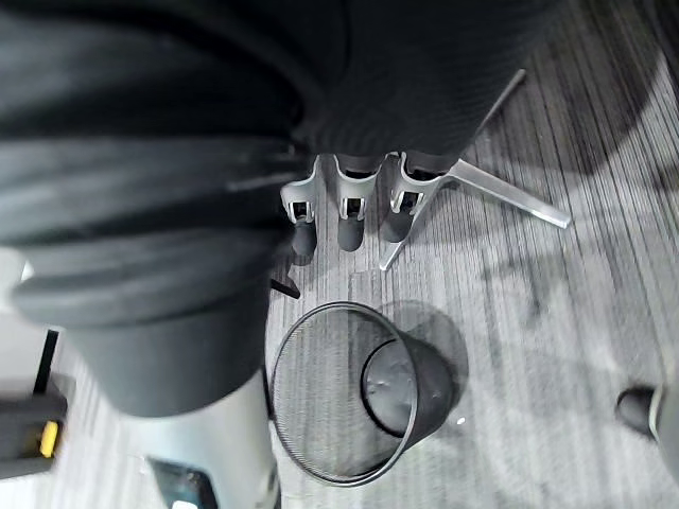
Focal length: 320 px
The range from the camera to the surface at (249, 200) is 5.1 cm.
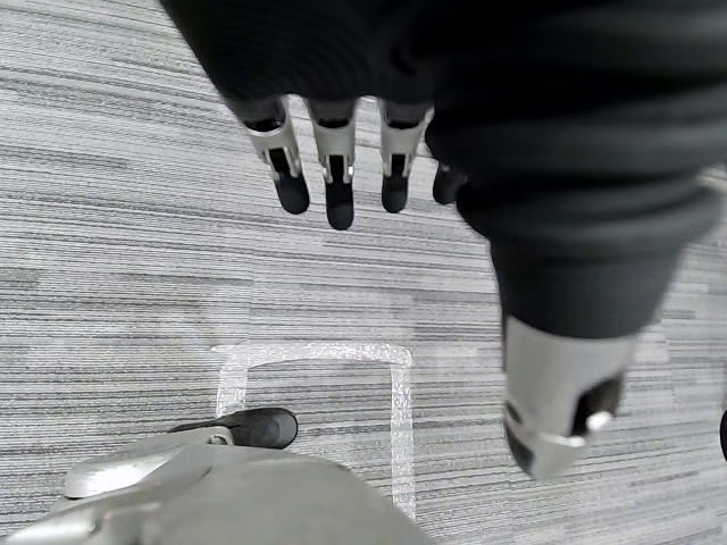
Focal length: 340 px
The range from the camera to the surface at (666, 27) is 3.6 cm.
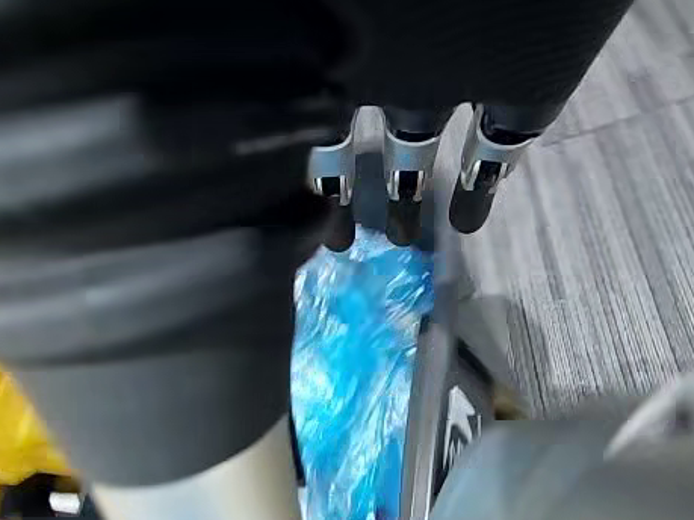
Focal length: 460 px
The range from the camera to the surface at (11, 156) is 4.1 cm.
